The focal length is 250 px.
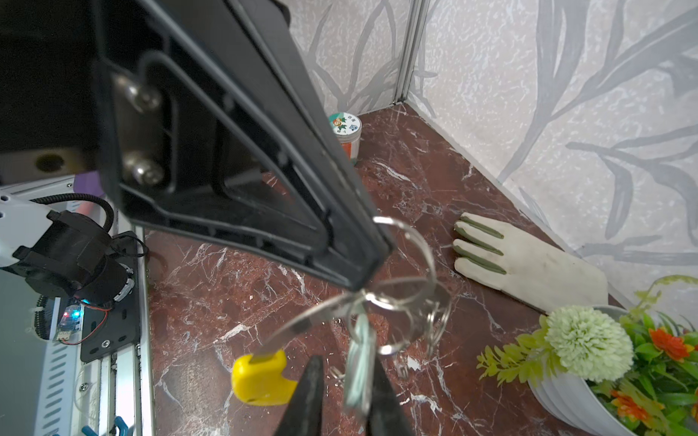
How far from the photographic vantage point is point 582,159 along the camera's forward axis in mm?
469

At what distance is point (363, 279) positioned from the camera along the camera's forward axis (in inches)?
2.44

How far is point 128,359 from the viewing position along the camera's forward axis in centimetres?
34.9

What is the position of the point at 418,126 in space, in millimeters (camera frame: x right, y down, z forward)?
(189, -232, 705)

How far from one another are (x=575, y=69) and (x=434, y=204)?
0.30 m

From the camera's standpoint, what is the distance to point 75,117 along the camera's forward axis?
0.06 metres

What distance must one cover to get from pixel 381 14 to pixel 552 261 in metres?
0.63

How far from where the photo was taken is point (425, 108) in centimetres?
75.7

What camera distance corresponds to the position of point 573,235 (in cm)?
51.9

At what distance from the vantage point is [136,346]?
36.1cm

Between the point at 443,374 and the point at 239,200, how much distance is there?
396mm

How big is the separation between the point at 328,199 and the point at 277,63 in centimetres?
3.6

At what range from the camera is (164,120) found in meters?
0.07

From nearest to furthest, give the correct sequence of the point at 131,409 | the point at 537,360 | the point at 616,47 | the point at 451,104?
1. the point at 537,360
2. the point at 131,409
3. the point at 616,47
4. the point at 451,104

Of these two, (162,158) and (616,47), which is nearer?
(162,158)

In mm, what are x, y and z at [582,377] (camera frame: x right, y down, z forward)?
(224, 143, 249)

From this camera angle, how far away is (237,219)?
0.07m

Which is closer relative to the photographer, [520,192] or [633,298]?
[633,298]

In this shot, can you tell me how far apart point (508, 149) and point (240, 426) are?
2.246 ft

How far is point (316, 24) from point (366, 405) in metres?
0.69

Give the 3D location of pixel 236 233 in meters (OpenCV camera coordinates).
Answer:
(-0.034, 0.004, 0.075)

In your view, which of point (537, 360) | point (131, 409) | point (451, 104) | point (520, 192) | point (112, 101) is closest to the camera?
point (112, 101)

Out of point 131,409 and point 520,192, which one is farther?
point 520,192
